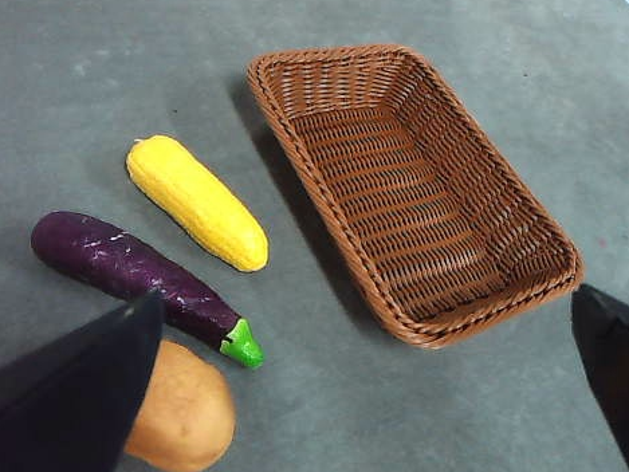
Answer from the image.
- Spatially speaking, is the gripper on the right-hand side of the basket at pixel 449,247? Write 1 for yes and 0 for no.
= 0
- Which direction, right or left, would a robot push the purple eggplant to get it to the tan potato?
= right
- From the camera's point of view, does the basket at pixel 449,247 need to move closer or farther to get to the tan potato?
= closer
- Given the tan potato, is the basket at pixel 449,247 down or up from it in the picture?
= up
